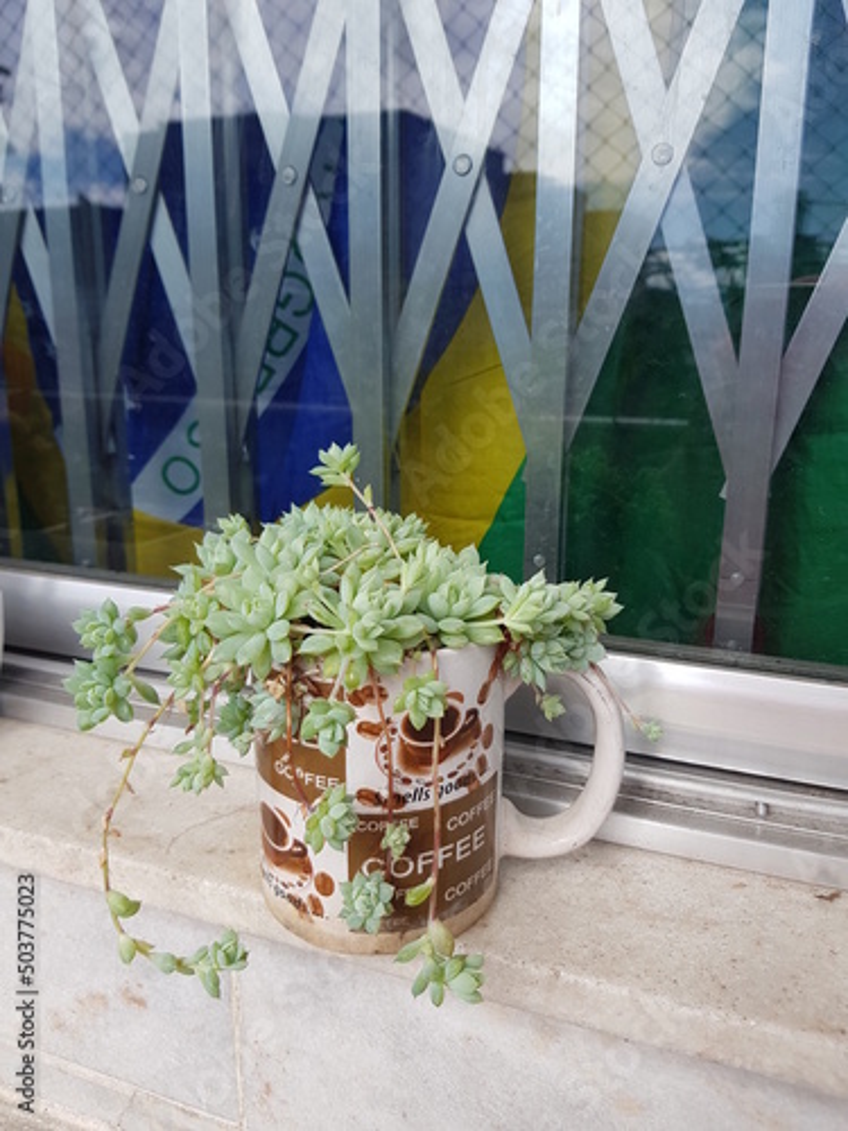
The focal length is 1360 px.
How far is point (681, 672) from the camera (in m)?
0.53
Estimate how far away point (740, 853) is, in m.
0.50
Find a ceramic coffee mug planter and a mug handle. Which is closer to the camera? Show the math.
Ceramic coffee mug planter: at (358, 722), depth ≈ 41.4 cm
Mug handle: at (591, 795), depth ≈ 46.7 cm
Compare the depths: 41.4 < 46.7
Answer: ceramic coffee mug planter
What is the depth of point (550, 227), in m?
0.56
